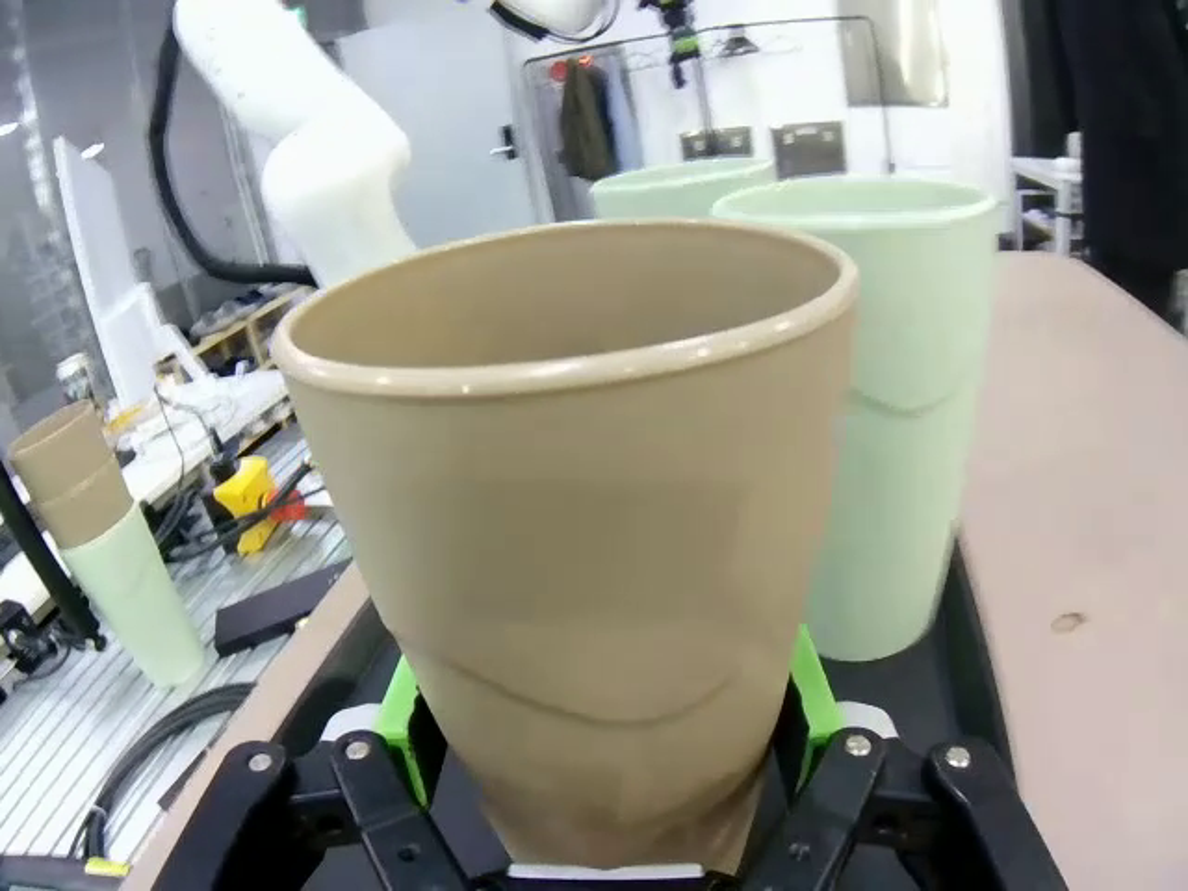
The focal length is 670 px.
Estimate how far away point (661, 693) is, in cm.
8.4
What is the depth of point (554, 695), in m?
0.08
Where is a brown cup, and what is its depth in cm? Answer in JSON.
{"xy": [576, 539], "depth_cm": 6.8}
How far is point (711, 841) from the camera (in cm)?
11.7
